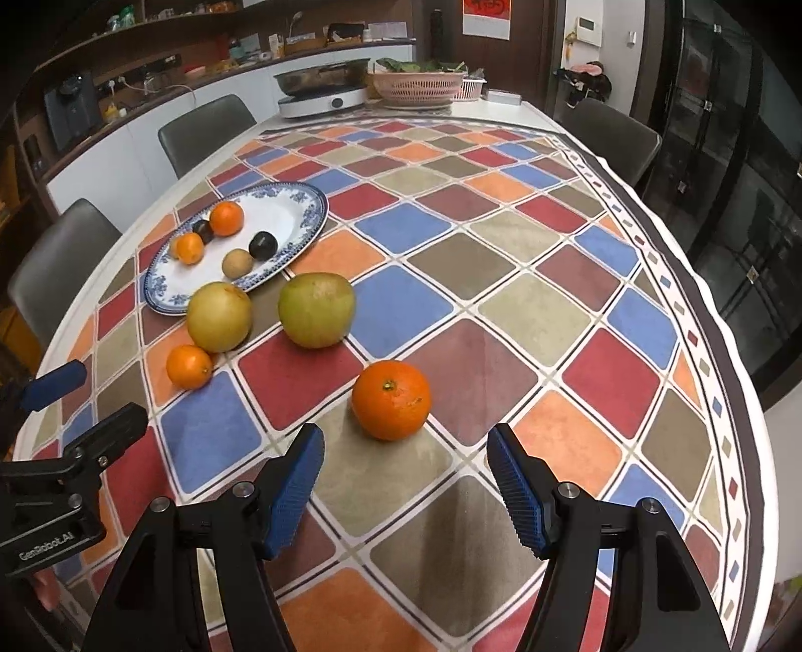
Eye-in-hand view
[request] right or left: where does the chequered cloth @ (x=475, y=281) have to go to get to the blue-and-white plate @ (x=295, y=220)?
[reply] Left.
[request] Looking at the picture, is the larger orange @ (x=391, y=398) down or up from the chequered cloth @ (x=475, y=281)? Just say which.
[reply] Down.
[request] Is the larger orange @ (x=391, y=398) narrower than a width of 8.3 cm?
[reply] Yes.
[request] To end up at the larger orange @ (x=391, y=398), does the blue-and-white plate @ (x=295, y=220) have to move farther from the camera or closer to it?
[reply] Closer.
[request] Ignoring horizontal offset, is the blue-and-white plate @ (x=295, y=220) down or up from the larger orange @ (x=391, y=398) in the frame?
[reply] Up.
[request] If the robot picked up the chequered cloth @ (x=475, y=281) and carried it to the larger orange @ (x=391, y=398), would that object end up farther from the camera or closer to it than where it started?
[reply] Closer.
